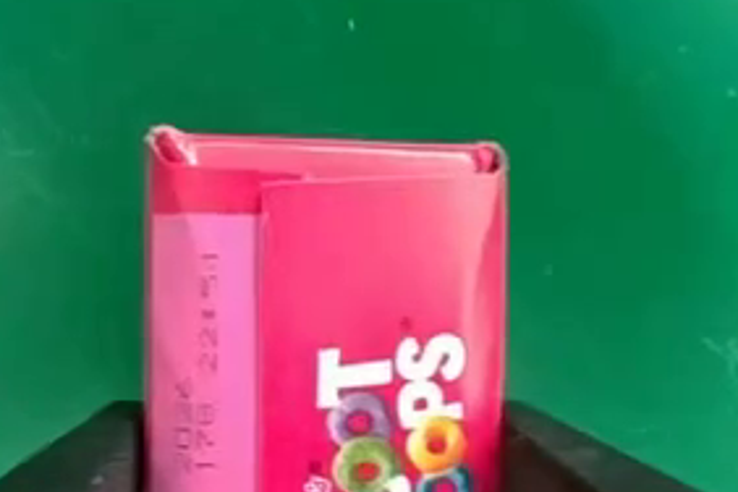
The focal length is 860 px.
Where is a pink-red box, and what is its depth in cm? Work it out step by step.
Pixel: (325, 239)
Opposite edges: (151, 444), (496, 452)
Size in the image = sqrt((496 - 151)**2 + (452 - 444)**2) = 345 px
True size ~ 4.0 cm
Distance from the camera = focal length * true size / size in the image = 860 * 4.0 / 345 = 10.0 cm
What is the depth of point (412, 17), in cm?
22.1
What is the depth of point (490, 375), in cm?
10.0
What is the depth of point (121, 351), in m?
0.22
